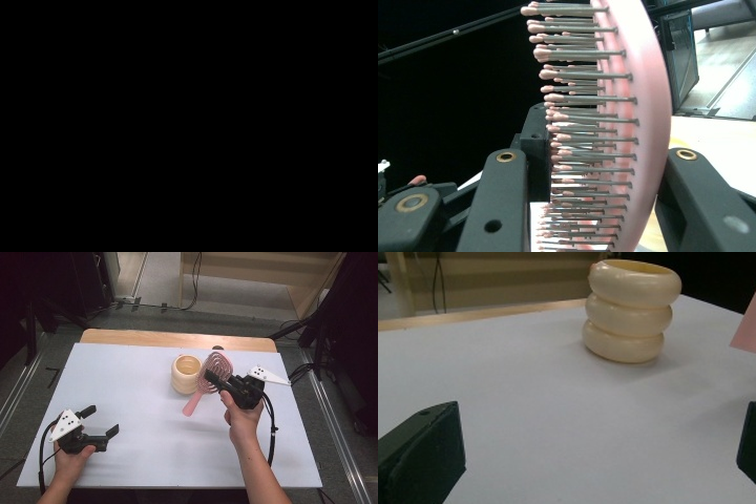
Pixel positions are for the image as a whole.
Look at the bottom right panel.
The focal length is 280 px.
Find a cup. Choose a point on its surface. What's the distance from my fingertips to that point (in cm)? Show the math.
Where the fingertips would meet: pixel (595, 411), depth ≈ 11.2 cm
Cup: pixel (631, 310), depth ≈ 29.6 cm
Forward = object depth − fingertip depth = 29.6 − 11.2 = 18.4 cm
Right of the fingertips ≈ 5.5 cm
Down from the fingertips ≈ -10.4 cm
Straight-line distance = √(forward² + right² + down²) = √(18.4² + 5.5² + (-10.4)²) = 21.8 cm
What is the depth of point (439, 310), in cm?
141.7
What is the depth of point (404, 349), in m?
0.311
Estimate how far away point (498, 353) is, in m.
0.325
